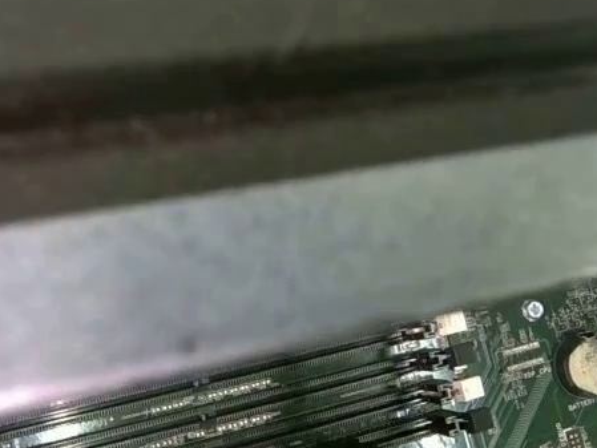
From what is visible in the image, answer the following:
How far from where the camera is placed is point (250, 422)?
0.160 m

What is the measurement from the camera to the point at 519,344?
0.598 ft

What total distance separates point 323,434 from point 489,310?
0.073 metres

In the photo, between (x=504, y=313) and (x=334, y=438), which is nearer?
(x=334, y=438)

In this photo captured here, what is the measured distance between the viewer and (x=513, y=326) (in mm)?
184

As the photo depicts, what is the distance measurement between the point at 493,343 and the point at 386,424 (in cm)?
4.9

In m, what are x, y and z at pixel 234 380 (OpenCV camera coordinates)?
(-0.020, 0.049, 0.163)

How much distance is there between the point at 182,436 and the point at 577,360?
136 millimetres

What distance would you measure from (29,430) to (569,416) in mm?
177

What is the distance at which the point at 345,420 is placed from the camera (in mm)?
164

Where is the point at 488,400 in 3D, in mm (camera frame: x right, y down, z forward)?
(66, 61, 175)

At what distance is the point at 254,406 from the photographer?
16.1 centimetres

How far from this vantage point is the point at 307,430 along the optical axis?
16.2 cm

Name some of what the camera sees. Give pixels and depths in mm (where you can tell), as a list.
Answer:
- coin battery [587,363]: 178 mm
- grey case wall [291,257]

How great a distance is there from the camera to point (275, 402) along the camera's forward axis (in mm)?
163

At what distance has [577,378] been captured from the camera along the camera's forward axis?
0.176 metres
